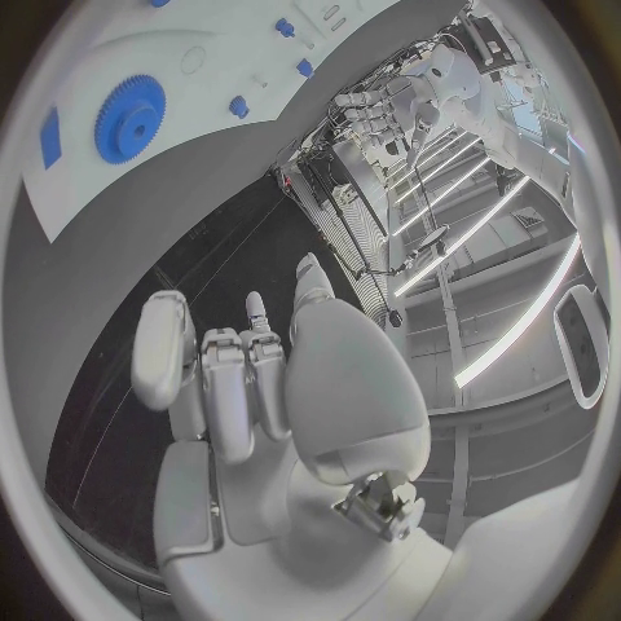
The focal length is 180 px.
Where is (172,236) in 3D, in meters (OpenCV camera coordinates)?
(-0.287, -0.129, 0.301)

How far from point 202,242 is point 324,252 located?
2.539 ft

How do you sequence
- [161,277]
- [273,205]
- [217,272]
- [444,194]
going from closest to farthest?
[161,277] < [217,272] < [273,205] < [444,194]

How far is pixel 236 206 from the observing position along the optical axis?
2.415 ft

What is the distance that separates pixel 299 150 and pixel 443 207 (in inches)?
191.64

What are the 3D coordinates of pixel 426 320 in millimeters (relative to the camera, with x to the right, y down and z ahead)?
(2301, 149, 2846)

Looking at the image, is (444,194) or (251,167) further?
(444,194)

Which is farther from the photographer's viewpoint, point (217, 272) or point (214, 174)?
point (217, 272)

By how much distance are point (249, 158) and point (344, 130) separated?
0.48 metres

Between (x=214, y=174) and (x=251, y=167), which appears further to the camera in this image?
(x=251, y=167)

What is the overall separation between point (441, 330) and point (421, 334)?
0.40m

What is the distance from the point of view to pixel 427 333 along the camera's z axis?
8.951 feet

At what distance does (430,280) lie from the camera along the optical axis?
3.12m

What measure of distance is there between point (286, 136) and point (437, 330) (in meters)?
3.34

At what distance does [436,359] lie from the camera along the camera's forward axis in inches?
93.98

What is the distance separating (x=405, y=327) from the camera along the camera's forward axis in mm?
2868

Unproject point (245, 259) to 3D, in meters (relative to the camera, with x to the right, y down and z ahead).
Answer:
(-0.278, -0.189, 0.766)

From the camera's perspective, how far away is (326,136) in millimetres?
691

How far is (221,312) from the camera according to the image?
0.68m

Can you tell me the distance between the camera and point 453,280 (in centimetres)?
272.8

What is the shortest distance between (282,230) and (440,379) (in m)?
2.81

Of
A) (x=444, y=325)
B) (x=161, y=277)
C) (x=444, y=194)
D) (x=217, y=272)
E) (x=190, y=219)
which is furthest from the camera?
(x=444, y=194)

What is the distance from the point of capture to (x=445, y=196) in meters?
3.29
